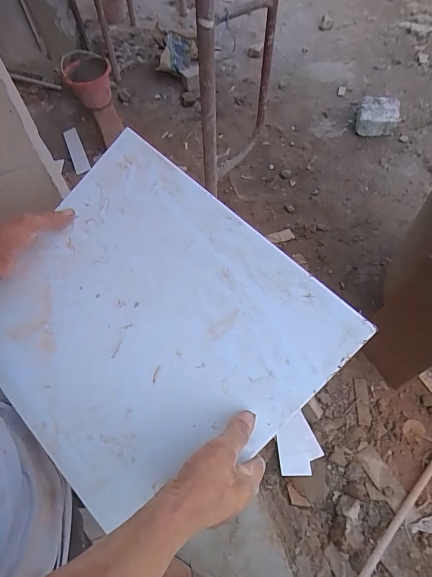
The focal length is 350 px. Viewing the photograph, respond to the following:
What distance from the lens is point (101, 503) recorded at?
38.0cm

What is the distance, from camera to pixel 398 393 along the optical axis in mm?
1322

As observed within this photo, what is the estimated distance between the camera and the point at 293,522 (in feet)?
3.48

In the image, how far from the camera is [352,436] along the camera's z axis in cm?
123.9

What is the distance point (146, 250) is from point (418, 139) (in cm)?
225.1

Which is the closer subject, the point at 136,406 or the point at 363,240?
the point at 136,406

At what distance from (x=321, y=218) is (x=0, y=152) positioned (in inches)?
59.62

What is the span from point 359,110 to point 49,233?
7.191 feet

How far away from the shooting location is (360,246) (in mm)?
1717

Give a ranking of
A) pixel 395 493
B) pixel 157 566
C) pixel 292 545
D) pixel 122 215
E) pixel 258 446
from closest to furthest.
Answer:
pixel 157 566 → pixel 258 446 → pixel 122 215 → pixel 292 545 → pixel 395 493

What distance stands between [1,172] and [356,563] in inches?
53.03

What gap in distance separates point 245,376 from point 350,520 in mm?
986

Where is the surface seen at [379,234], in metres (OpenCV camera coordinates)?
(0.752, -0.245, 1.711)

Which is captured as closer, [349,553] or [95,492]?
[95,492]

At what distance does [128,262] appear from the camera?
44.7 centimetres

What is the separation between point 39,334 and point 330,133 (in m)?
2.19

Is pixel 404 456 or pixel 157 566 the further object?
pixel 404 456

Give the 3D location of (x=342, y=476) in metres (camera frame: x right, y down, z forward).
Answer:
(0.415, 0.626, 1.173)

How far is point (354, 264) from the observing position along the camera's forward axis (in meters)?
1.63

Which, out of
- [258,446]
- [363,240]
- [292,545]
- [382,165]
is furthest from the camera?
[382,165]

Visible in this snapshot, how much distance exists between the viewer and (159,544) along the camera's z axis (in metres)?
0.26

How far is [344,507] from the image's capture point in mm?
1122

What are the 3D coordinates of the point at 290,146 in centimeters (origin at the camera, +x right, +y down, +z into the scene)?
(42.9, -82.9, 215.9)
